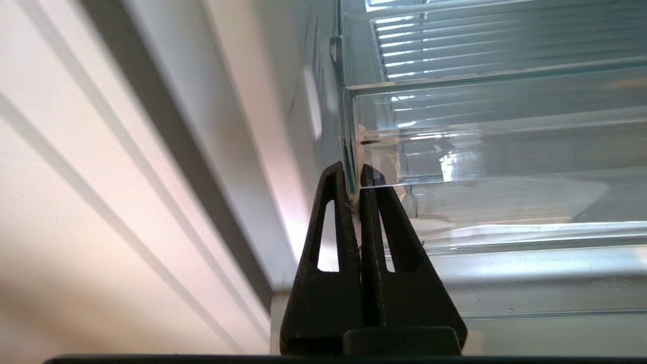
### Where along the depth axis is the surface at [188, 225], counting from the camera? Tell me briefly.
Approximately 239 millimetres.

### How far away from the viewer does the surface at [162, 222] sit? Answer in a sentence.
I'd estimate 236 millimetres.

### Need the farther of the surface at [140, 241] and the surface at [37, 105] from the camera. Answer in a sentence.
The more distant is the surface at [140, 241].

